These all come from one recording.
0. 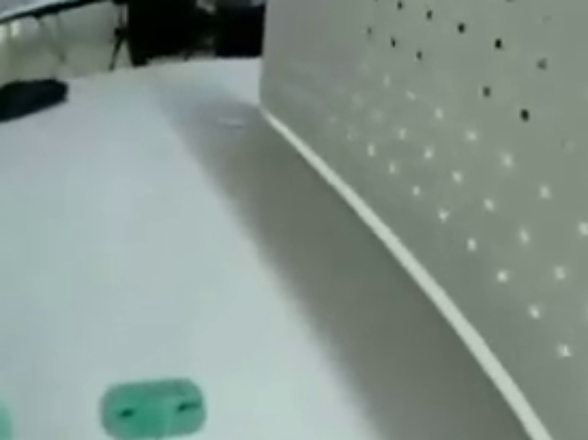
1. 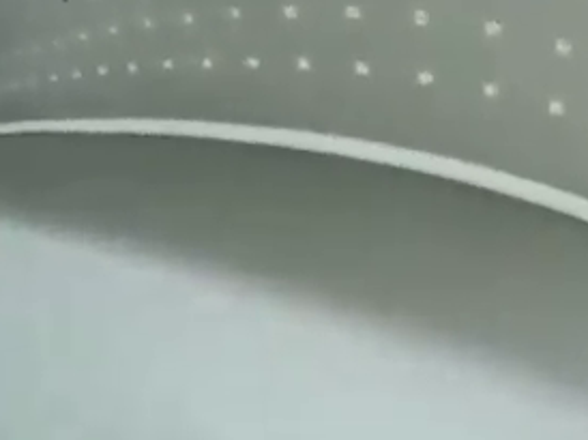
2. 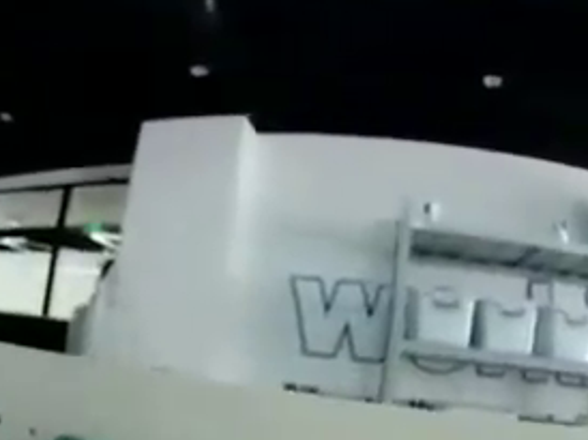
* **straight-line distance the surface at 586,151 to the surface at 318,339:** 82.6 inches.
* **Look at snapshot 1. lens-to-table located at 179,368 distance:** 6.1 inches.
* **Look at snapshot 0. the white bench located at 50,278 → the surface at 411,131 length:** 9.1 inches.
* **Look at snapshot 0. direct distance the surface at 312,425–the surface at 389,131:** 7.3 inches.
